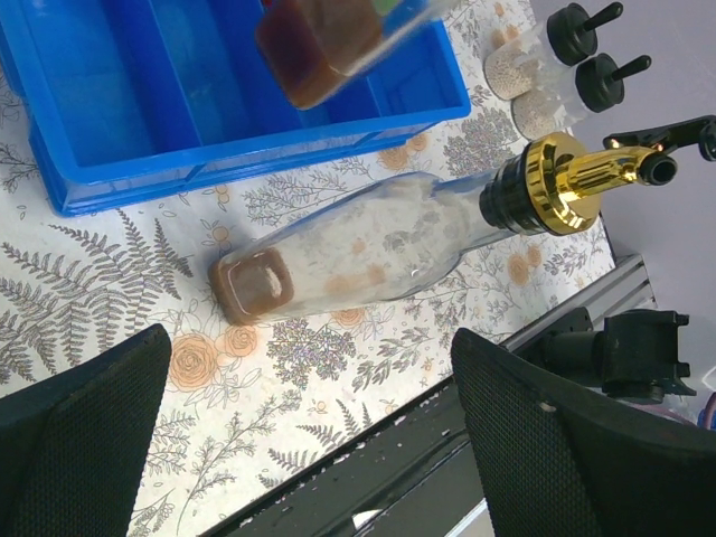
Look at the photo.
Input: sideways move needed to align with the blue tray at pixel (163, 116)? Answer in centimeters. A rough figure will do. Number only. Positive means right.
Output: -11
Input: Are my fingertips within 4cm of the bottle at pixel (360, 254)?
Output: no
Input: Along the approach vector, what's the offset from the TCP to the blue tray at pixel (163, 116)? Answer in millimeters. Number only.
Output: 216
